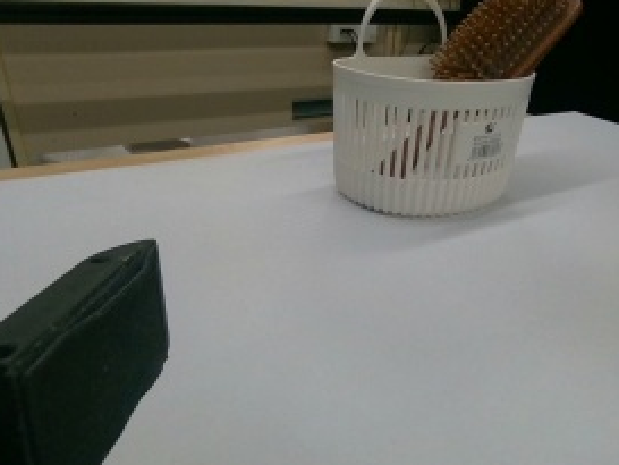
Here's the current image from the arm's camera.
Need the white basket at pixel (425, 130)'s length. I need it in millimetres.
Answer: 137 millimetres or so.
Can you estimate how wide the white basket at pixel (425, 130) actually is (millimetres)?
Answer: About 97 millimetres across.
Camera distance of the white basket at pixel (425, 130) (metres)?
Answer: Somewhere near 0.331 metres.
